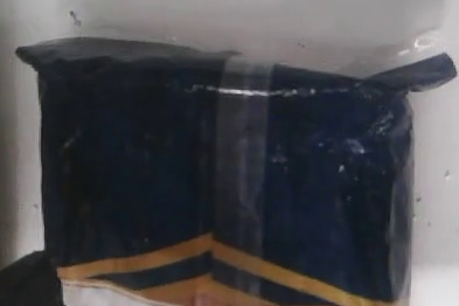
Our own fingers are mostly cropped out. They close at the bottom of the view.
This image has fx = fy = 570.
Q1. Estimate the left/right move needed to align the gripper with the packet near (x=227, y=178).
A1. 1.1 centimetres left.

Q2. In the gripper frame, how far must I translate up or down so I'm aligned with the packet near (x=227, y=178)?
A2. 2.6 centimetres up.

